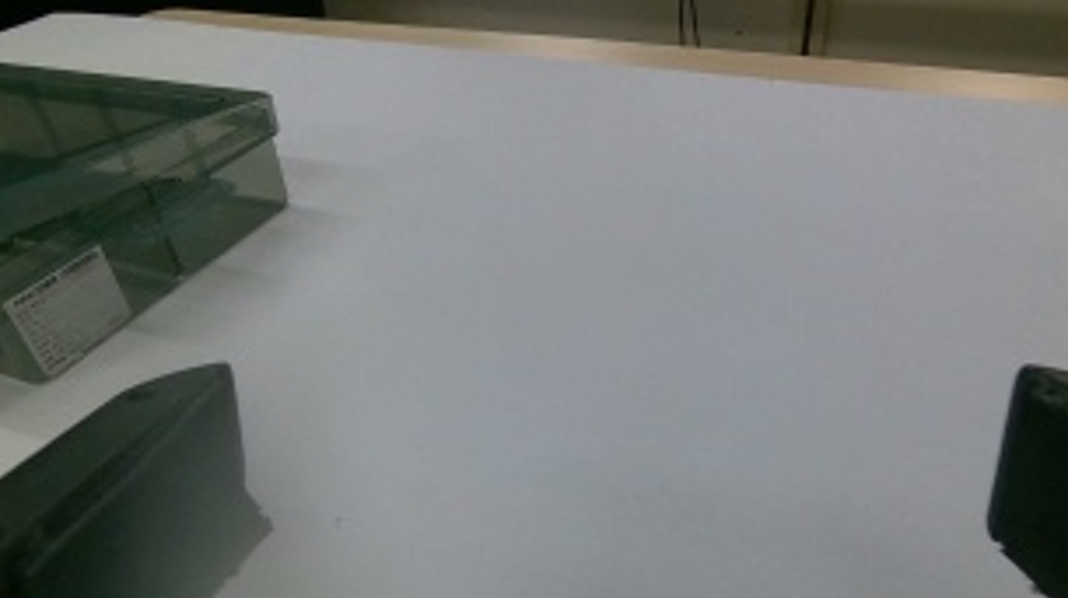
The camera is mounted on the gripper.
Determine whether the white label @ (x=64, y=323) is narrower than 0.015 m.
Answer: No
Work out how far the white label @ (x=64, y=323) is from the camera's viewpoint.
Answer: 0.240 m
